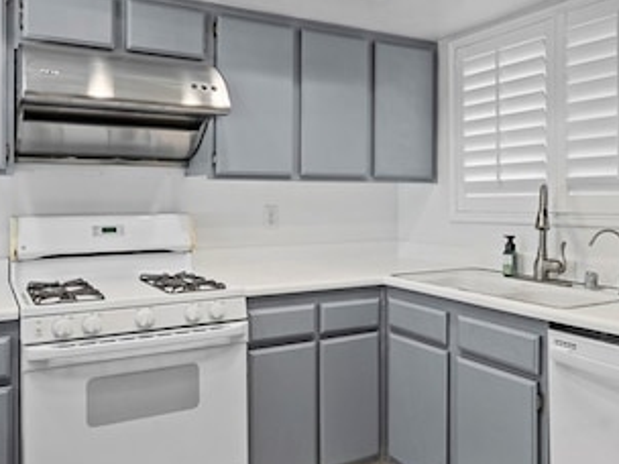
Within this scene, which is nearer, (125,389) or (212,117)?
(125,389)

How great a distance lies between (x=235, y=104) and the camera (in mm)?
2637

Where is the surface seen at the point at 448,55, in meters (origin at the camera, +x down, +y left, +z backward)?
(-0.98, -0.76, -3.25)

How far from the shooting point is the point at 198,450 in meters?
2.18

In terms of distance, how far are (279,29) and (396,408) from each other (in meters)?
1.82

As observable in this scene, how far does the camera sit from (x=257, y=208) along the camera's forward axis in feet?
9.91

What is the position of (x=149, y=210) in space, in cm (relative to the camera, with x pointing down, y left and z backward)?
(-10, 76, -269)

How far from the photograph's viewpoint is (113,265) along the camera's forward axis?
254 centimetres

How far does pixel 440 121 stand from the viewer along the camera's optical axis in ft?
10.9

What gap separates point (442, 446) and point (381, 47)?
6.41 feet

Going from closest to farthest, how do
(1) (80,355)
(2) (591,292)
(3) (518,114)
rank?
(1) (80,355)
(2) (591,292)
(3) (518,114)

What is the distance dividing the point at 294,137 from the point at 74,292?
1258mm

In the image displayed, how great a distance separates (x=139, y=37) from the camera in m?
2.34

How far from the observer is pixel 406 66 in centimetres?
318

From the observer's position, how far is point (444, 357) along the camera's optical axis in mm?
2391

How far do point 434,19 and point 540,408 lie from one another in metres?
1.86

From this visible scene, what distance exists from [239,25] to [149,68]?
568 mm

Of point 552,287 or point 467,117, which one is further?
point 467,117

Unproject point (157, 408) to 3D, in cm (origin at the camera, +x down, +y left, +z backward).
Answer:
(63, 56, -210)

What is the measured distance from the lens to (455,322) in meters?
2.34

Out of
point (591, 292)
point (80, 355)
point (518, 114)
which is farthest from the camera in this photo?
point (518, 114)

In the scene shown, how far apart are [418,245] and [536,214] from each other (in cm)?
79
